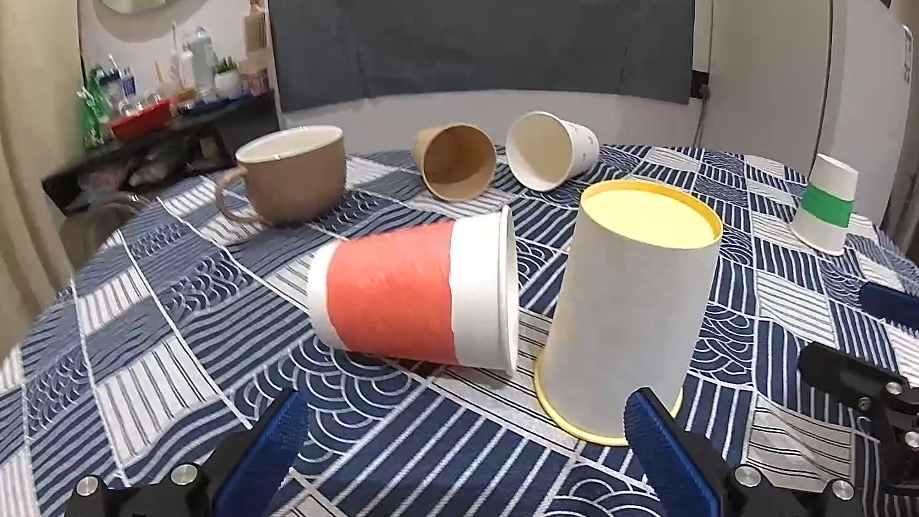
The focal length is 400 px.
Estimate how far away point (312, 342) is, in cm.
20.3
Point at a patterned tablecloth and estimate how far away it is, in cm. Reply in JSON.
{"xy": [401, 506], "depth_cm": 13.0}
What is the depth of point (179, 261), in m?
0.277
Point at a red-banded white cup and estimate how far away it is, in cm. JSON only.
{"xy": [414, 293], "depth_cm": 15.4}
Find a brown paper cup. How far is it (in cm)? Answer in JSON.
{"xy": [456, 161], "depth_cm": 36.5}
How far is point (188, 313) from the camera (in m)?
0.222
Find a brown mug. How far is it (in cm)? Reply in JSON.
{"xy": [292, 177], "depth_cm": 28.7}
